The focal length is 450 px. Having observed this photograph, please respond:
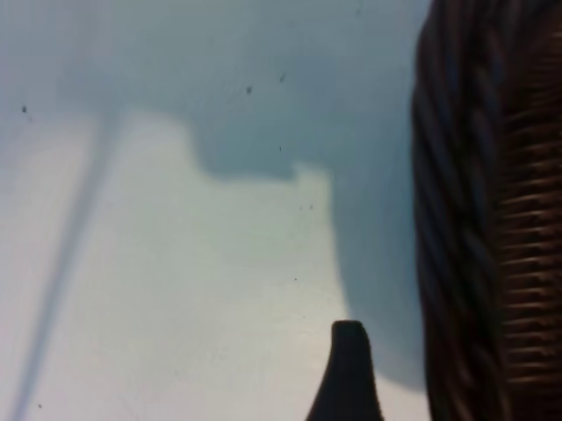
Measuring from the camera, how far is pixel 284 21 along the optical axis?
0.427 feet

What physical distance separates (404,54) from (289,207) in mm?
55

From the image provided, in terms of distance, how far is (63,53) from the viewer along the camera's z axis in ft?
0.44

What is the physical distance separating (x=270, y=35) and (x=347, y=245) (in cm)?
6.6

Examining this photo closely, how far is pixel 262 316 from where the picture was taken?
0.14m

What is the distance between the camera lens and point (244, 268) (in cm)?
14.1

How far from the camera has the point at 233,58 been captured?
0.432ft

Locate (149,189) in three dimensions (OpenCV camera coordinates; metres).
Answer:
(-0.042, -0.003, 0.138)

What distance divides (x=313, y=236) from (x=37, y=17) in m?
0.10

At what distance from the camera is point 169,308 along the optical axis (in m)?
0.14

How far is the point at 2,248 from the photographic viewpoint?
142 mm

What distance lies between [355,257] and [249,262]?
1.28 inches

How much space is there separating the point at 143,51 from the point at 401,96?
7.6cm

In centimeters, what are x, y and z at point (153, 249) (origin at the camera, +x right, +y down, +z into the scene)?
(-4.1, 1.6, 14.1)

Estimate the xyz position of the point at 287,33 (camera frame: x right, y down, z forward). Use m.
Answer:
(0.000, -0.047, 0.131)

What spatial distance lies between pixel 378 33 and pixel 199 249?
8.3 cm

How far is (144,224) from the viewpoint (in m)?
0.14

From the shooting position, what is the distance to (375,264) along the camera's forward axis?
0.14 metres
